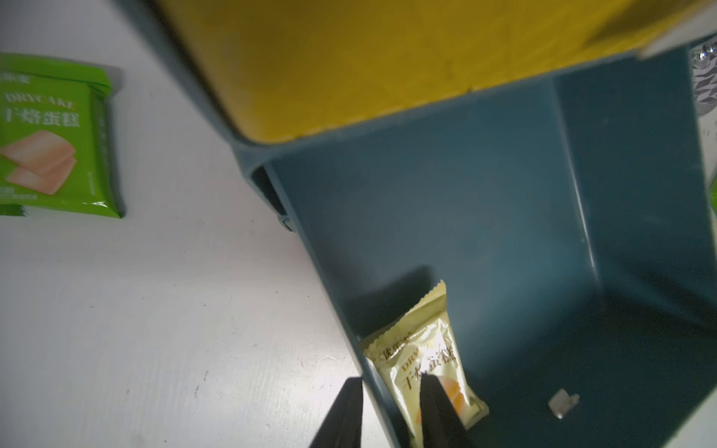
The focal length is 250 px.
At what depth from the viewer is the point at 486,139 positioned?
0.511 feet

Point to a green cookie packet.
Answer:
(50, 135)

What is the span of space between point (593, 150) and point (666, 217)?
0.172 ft

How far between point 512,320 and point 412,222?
10.1 centimetres

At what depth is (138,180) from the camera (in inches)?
6.69

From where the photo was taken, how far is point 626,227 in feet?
0.538

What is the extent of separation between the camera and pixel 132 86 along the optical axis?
171 mm

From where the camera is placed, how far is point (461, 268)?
16.0 centimetres

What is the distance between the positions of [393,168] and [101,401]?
0.232 m

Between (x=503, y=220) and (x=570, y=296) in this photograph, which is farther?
(x=570, y=296)

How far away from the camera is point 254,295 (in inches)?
7.44

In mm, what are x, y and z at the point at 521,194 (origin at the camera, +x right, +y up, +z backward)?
(99, 25, -168)

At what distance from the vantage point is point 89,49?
16.6 cm

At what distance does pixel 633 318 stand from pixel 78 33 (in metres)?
0.416

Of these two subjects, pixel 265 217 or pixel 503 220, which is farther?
pixel 265 217

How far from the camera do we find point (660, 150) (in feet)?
0.445

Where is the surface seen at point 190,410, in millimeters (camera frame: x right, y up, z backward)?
(-129, -116, -176)

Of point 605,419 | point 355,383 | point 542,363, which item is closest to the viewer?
point 355,383
